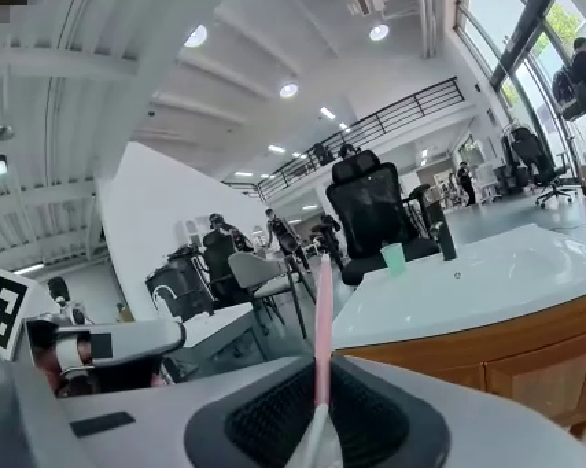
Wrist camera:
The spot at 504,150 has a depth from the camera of 2.9 m.
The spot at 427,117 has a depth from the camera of 4.4 m.
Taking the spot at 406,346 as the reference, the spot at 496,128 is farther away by 2.8 m.
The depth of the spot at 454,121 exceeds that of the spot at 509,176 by 1.0 m.
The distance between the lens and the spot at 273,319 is 2.2 m.
